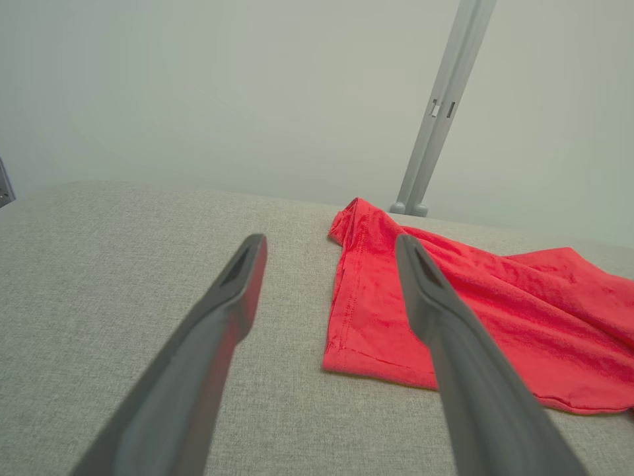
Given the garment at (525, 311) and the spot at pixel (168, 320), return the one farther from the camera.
It's the garment at (525, 311).

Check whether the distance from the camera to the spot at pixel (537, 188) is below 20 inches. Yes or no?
no

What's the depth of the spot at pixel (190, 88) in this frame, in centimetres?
Somewhere near 57.5 centimetres.

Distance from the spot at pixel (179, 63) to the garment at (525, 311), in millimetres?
approx 628 millimetres

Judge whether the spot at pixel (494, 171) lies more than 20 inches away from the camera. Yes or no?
yes

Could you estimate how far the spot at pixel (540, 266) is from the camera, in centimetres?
35.5 centimetres.

